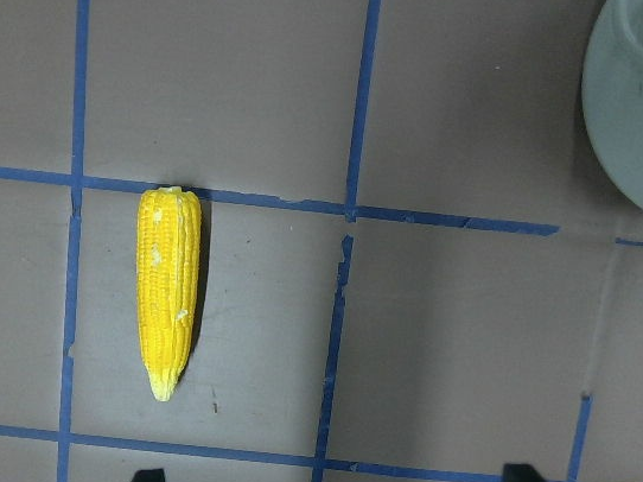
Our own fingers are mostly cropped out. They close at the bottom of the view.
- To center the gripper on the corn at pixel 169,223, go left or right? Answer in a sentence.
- Relative to the end effector, the corn at pixel 169,223 falls on the left.
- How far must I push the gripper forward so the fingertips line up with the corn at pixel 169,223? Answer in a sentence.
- Along the gripper's pointing direction, the corn at pixel 169,223 lies ahead of the fingertips by 293 millimetres.
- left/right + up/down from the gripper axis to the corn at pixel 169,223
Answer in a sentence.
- In the gripper's frame, pointing the fingers straight at the corn at pixel 169,223 calls for a shift of 108 millimetres to the left and 74 millimetres up.
